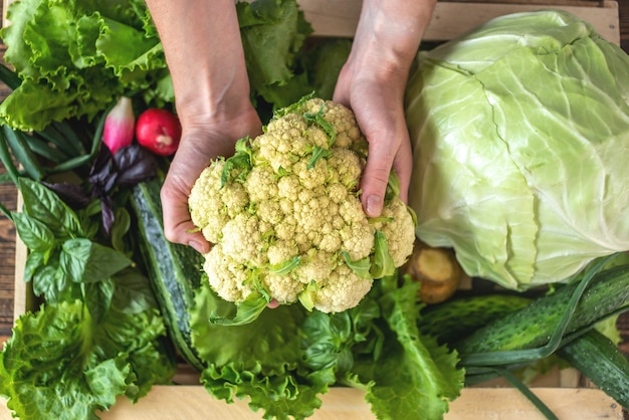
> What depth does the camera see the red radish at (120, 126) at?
Seen from the camera, the red radish at (120, 126) lies at a depth of 79cm.
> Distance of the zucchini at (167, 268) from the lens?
The camera is separated from the zucchini at (167, 268) by 78cm.
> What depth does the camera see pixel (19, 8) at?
Measured from the camera, pixel (19, 8) is 76cm away.
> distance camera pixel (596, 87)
Pixel (596, 87) appears at a camera distance of 69cm.
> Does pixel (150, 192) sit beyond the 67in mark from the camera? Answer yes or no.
No.
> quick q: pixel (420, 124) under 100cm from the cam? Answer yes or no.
Yes.
